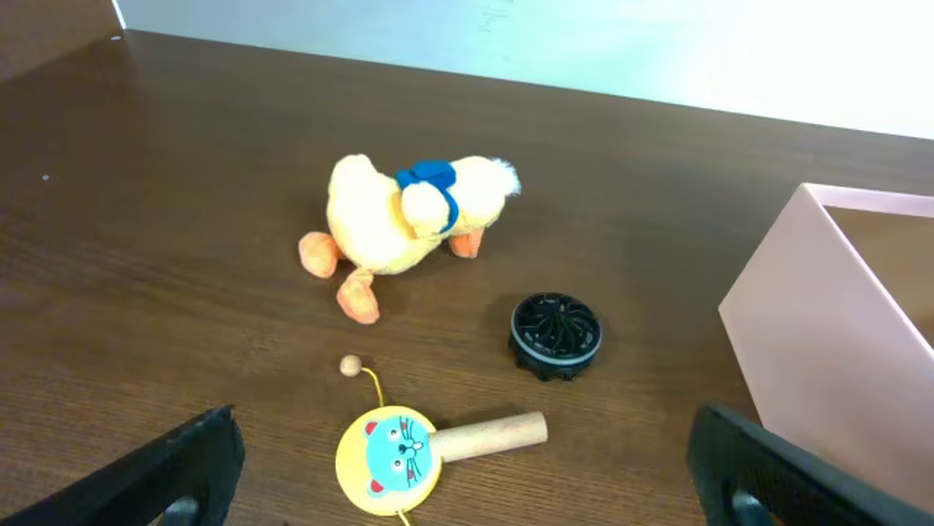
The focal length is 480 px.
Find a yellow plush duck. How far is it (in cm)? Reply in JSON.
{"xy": [397, 214], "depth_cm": 28.0}
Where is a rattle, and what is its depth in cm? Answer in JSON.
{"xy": [394, 450], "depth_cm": 22.1}
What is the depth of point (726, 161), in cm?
47.4
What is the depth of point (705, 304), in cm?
32.4
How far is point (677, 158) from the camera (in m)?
0.472
